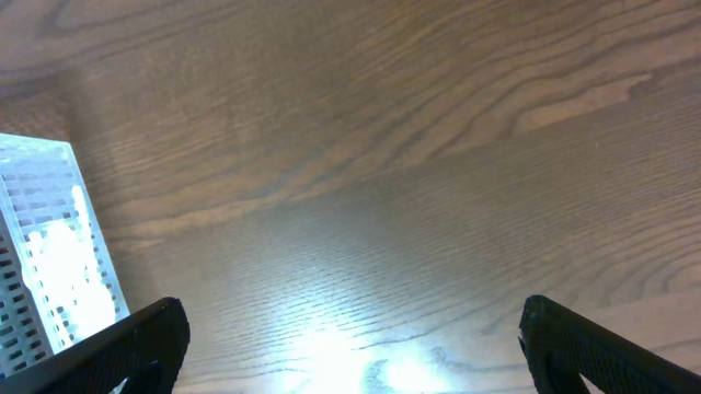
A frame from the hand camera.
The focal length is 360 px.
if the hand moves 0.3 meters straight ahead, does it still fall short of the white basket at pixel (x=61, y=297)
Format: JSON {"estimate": false}
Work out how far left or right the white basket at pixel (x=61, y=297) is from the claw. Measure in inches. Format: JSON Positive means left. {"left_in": 10.1}
